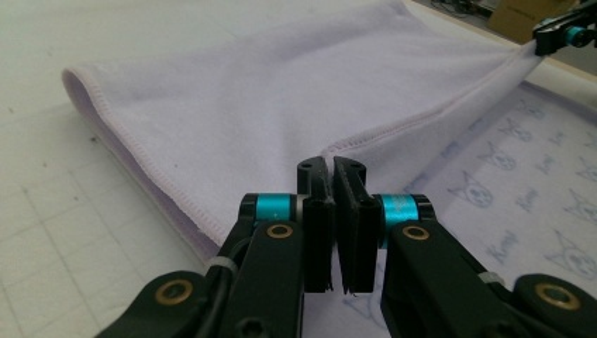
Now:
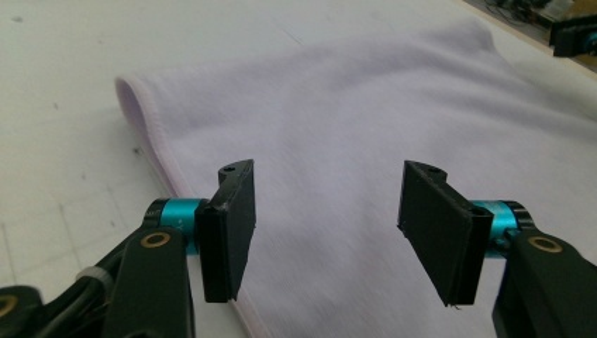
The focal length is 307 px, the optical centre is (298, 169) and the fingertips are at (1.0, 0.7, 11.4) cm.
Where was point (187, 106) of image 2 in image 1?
[133, 87]
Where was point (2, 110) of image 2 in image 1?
out of view
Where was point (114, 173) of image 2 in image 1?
[74, 159]
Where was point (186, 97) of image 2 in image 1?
[130, 80]
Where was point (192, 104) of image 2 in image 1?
[137, 85]
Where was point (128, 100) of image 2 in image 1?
[76, 90]
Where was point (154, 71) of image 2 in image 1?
[99, 62]
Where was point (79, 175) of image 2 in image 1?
[40, 164]
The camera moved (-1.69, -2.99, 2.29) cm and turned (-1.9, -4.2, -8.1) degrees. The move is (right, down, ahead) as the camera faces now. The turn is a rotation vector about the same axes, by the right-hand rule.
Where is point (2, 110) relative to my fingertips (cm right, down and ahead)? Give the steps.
In image 1: out of view, so can't triangulate
Depth ≈ 16.3 cm
Right of the camera ≈ -15.9 cm
Down from the camera ≈ -3.1 cm
From the fingertips = (right, down, depth) − fingertips = (-15.9, -3.1, 16.3) − (1.0, 0.7, 11.4) = (-16.9, -3.8, 4.9) cm
Between the fingers? no
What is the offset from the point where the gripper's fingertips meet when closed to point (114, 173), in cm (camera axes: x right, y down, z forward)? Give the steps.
In image 1: (74, 159)
Lens distortion: small
Without the rotation = (74, 159) rotated by (1.9, 4.2, 8.1) degrees = (110, 121)
Disparity in y = 121 − 173 = -52 px
Pixels from centre = 121 − 169 = -48 px
Depth = (focal length × move down − pixels from centre × move ahead) ÷ disparity = (307 × (-2.99) − (-48) × 2.29) ÷ (-52) = (-917.93 − (-109.92)) ÷ (-52) = -808.01 ÷ (-52) = 15.5 cm
Right of the camera = (x − centre x) × depth ÷ focal length = (114 − 298) × 15.5 ÷ 307 = -9.3 cm
Down from the camera = (y − centre y) × depth ÷ focal length = (173 − 169) × 15.5 ÷ 307 = 0.2 cm
From the fingertips = (right, down, depth) − fingertips = (-9.3, 0.2, 15.5) − (1.0, 0.7, 11.4) = (-10.3, -0.5, 4.1) cm
Between the fingers? no
